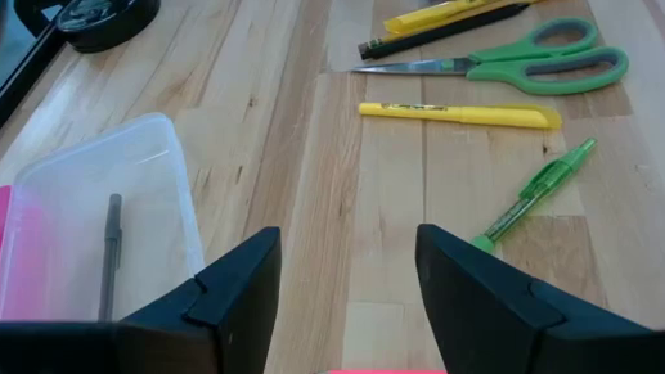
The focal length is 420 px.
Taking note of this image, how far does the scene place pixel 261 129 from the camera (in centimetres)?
34.4

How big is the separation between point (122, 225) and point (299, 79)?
19.0cm

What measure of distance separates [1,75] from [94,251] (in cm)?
33.9

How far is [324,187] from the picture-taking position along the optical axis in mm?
295

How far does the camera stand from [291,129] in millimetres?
336

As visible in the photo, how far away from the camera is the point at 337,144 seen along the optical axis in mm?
315

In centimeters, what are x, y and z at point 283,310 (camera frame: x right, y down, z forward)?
(-2.9, 7.3, 25.0)

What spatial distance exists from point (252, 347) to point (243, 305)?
0.013 meters

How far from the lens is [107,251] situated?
294mm

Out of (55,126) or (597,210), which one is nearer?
(597,210)

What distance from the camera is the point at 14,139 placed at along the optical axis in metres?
0.418

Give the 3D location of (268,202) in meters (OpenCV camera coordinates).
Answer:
(-0.047, 0.011, 0.299)

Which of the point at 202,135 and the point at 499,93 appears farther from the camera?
the point at 202,135

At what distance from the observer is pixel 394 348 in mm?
225

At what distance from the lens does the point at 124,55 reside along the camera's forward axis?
0.464 metres

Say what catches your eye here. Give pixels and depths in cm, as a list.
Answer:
- grey pen [109,253]: 29.2 cm

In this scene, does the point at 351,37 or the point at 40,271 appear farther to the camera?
the point at 351,37

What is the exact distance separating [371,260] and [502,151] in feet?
0.377
